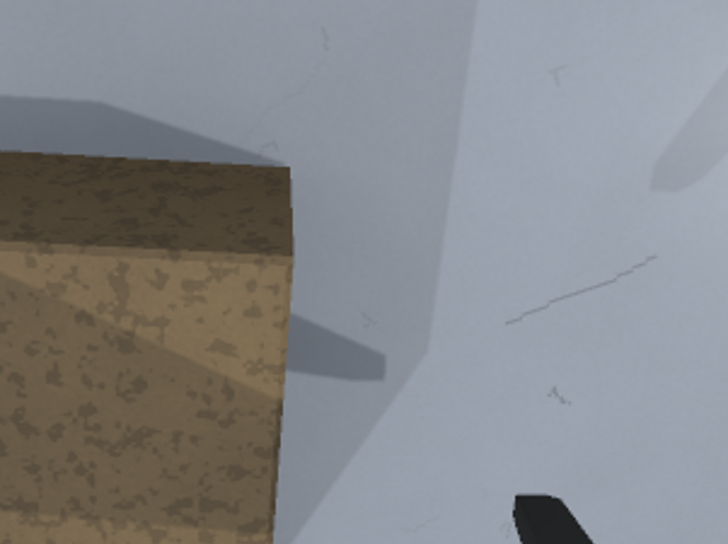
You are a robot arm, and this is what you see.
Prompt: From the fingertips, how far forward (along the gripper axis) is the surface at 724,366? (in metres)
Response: 0.023 meters

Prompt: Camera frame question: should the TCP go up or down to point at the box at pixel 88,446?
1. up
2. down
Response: 1.

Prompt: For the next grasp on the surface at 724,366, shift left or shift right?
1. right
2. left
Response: 1.

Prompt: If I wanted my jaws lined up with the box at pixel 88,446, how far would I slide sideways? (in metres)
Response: 0.010 meters to the left

